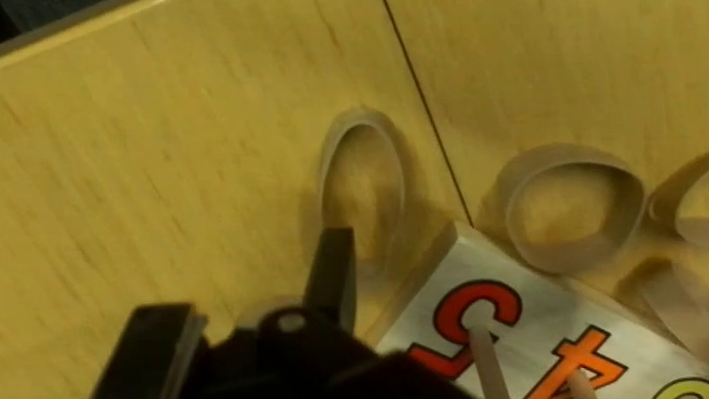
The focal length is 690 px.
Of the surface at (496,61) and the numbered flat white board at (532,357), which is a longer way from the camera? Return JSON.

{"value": "numbered flat white board at (532,357)"}

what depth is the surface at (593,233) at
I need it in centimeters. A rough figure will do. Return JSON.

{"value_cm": 21}

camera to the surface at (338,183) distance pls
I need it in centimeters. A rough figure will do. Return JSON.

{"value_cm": 20}

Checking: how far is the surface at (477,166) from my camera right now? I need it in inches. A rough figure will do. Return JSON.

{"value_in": 8}

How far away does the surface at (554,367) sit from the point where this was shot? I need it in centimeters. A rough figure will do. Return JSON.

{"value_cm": 23}

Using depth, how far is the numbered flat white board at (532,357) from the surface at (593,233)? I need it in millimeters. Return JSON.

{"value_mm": 47}

